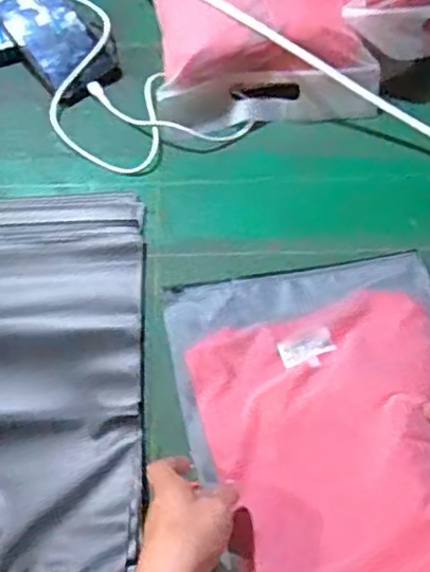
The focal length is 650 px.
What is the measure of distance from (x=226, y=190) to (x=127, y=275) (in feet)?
0.485

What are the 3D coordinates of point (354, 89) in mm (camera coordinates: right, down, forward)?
(147, -205, 705)

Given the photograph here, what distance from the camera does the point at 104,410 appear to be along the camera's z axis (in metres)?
0.593

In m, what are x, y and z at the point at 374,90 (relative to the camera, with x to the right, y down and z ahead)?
(0.173, -0.209, 0.724)

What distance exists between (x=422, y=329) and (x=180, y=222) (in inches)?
10.53

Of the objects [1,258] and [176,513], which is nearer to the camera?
[176,513]

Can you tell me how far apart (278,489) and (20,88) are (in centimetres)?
51.3

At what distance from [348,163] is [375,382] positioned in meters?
0.274

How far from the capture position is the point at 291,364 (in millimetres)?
587

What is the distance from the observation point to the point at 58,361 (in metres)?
0.615

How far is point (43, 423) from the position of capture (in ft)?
1.926

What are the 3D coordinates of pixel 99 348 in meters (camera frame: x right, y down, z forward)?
(-0.111, 0.062, 0.618)

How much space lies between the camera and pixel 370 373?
0.561m

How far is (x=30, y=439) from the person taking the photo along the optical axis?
1.902 ft

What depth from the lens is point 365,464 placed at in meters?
0.490

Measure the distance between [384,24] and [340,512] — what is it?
1.621ft

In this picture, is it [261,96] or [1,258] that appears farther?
[261,96]

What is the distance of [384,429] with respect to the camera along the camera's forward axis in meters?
0.496

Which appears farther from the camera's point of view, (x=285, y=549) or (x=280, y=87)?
(x=280, y=87)

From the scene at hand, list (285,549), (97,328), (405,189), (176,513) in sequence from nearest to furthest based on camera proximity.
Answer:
(176,513)
(285,549)
(97,328)
(405,189)

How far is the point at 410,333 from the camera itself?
0.578 metres

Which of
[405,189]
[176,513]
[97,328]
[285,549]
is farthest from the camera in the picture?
[405,189]

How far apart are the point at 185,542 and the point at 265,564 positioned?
0.109m
